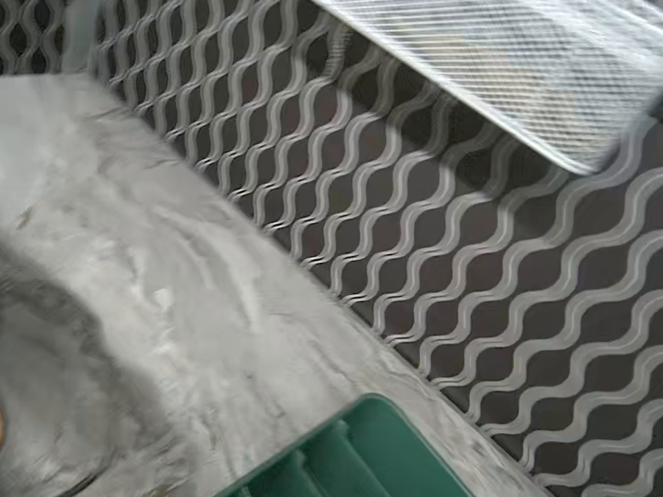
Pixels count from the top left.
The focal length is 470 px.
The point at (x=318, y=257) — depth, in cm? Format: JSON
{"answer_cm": 71.7}

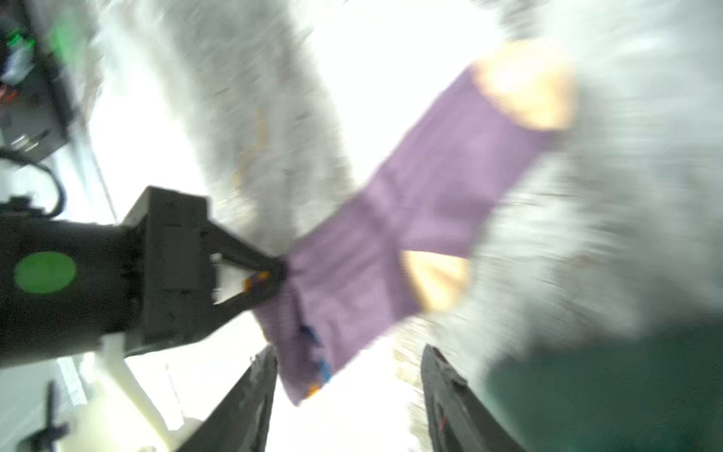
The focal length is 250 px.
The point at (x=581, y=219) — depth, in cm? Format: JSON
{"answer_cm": 17.9}

